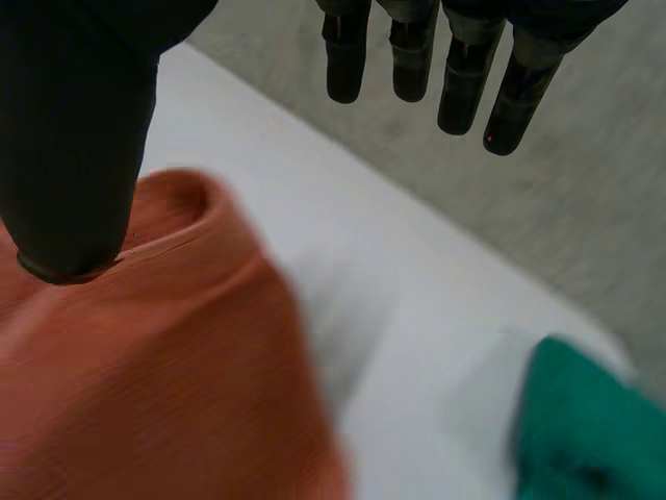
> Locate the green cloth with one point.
[583, 427]
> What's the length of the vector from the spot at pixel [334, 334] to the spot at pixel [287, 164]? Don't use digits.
ten inches
